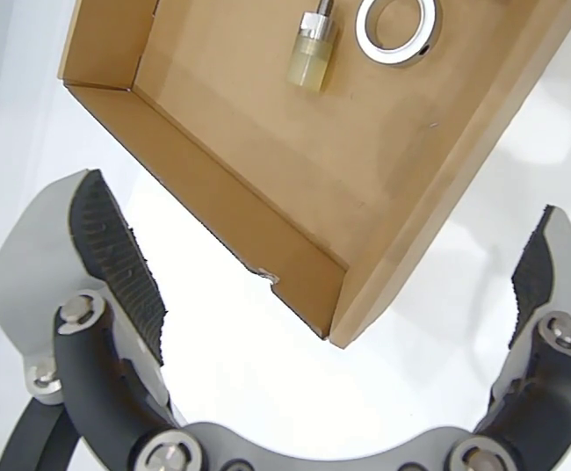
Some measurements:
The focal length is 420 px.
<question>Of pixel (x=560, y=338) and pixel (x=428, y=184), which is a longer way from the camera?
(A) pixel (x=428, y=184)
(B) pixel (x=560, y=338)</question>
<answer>A</answer>
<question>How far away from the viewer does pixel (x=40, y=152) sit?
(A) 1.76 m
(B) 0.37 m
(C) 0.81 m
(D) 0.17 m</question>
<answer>A</answer>
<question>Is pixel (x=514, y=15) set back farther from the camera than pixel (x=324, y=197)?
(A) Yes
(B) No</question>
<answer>B</answer>
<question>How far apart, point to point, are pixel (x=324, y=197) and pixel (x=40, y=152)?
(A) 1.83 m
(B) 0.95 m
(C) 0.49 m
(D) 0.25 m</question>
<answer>A</answer>
